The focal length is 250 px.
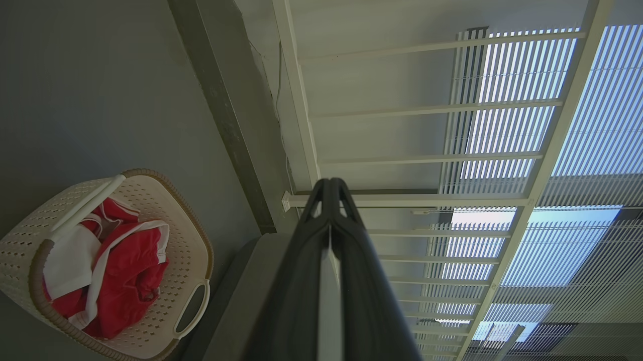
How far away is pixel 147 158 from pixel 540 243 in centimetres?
163.5

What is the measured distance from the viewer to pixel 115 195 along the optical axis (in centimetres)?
41.0

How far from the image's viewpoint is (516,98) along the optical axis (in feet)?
2.680

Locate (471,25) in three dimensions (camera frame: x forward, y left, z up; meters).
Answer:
(0.788, -0.501, 0.489)

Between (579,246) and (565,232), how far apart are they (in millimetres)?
145

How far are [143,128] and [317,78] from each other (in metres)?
0.692

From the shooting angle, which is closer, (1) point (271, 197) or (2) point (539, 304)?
(1) point (271, 197)

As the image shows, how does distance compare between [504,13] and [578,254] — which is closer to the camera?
[504,13]

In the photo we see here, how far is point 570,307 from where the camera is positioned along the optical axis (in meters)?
1.370

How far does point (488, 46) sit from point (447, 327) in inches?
60.57

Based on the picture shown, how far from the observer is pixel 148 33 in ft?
1.749

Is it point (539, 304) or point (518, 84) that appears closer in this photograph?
point (518, 84)

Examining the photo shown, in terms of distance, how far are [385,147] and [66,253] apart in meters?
1.086

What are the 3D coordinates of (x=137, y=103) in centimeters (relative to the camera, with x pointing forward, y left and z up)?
(50.7, 38.7, 14.6)

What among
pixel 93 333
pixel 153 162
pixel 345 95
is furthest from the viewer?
pixel 345 95

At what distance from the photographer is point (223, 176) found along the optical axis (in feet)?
2.623

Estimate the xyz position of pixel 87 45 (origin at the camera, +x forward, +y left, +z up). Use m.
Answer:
(0.409, 0.411, 0.224)

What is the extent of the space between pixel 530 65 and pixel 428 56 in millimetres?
318

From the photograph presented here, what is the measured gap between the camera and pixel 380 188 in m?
1.263

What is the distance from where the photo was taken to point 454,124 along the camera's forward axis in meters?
0.879

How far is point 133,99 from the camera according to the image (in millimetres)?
498

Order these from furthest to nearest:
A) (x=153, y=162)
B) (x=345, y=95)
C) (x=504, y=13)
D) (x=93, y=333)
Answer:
1. (x=345, y=95)
2. (x=504, y=13)
3. (x=153, y=162)
4. (x=93, y=333)

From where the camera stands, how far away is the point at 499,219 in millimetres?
1059
